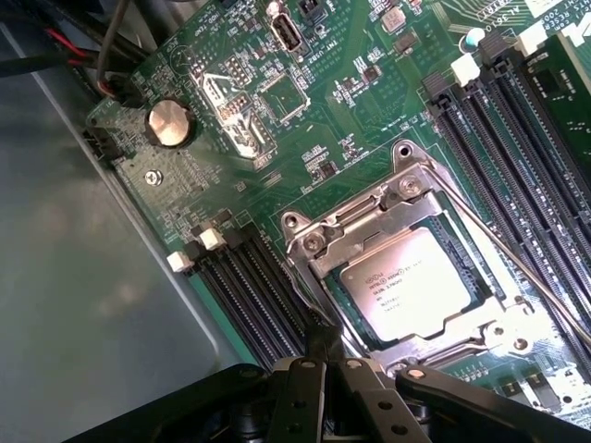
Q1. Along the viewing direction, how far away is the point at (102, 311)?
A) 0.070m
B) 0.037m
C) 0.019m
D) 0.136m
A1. D)

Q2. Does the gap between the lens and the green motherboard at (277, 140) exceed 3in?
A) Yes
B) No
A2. A)

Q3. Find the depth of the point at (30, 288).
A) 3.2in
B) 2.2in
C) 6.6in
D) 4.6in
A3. D)

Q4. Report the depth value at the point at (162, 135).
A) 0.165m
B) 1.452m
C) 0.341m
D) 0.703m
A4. A)

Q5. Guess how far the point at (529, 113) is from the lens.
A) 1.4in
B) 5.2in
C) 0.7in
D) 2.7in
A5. B)

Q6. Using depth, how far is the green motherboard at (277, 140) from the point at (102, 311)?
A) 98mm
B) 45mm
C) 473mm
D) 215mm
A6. A)

